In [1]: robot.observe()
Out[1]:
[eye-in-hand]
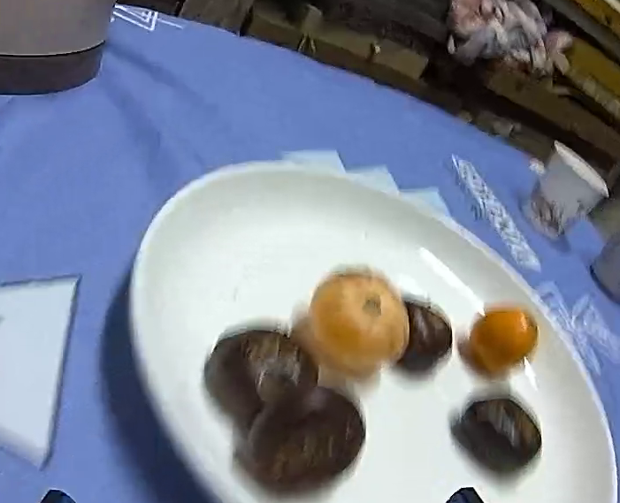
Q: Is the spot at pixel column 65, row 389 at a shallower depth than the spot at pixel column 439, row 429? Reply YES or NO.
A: YES
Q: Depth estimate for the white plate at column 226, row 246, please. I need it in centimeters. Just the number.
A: 26.6
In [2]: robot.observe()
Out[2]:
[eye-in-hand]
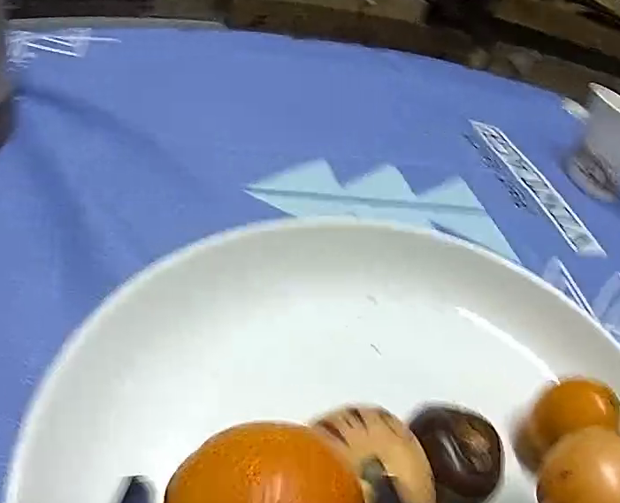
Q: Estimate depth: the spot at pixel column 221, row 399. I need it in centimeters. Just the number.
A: 18.6
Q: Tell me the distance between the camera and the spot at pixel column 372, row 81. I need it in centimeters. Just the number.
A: 48.4
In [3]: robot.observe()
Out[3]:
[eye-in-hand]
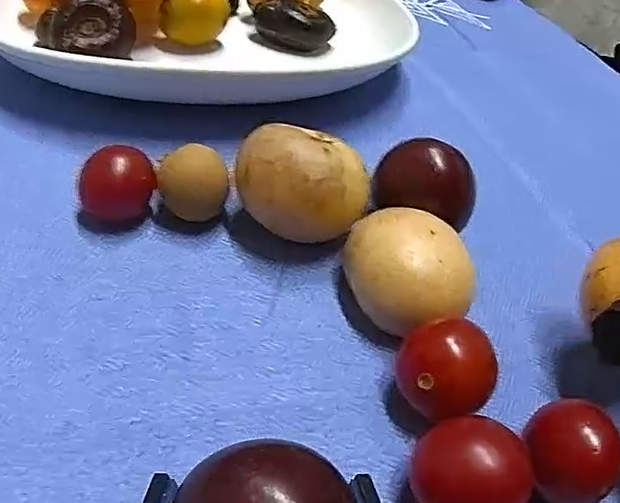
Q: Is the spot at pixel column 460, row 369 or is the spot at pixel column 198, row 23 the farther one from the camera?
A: spot at pixel column 198, row 23
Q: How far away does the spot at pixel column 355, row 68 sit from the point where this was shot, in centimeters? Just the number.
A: 23.6
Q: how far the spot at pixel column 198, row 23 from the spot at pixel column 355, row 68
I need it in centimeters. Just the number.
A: 8.9
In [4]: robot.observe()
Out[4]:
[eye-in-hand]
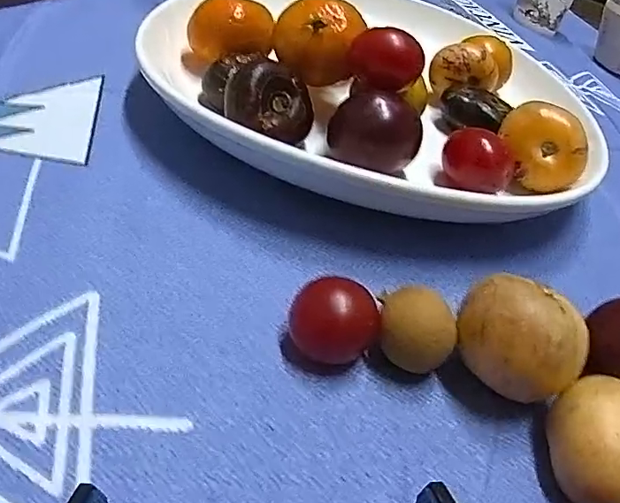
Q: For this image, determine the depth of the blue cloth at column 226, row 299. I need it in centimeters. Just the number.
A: 18.3
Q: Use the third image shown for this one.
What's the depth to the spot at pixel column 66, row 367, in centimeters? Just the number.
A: 13.9
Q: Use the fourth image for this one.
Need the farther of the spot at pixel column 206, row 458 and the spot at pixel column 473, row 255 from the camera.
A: spot at pixel column 473, row 255
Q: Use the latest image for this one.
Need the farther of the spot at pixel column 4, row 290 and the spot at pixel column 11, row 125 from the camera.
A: spot at pixel column 11, row 125
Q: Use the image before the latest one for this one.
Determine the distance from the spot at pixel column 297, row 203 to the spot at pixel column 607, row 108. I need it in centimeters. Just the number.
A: 36.3
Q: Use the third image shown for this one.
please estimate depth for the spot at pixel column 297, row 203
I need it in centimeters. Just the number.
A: 17.0
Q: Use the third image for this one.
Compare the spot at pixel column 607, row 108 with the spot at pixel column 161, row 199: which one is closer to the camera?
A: spot at pixel column 161, row 199
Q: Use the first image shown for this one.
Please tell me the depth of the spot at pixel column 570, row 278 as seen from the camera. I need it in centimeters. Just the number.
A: 50.3
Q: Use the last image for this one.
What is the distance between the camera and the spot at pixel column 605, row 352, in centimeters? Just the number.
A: 16.9
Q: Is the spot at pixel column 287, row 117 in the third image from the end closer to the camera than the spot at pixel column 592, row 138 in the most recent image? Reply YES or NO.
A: NO
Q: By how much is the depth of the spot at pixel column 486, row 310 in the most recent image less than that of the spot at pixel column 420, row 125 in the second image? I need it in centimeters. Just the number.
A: 27.7
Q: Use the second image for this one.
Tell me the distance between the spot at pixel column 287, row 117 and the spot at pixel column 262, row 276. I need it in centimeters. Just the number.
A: 20.2
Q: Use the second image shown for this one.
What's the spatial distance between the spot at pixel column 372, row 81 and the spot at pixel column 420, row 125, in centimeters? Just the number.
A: 7.8
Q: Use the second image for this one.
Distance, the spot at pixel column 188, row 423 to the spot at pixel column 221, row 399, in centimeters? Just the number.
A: 1.6
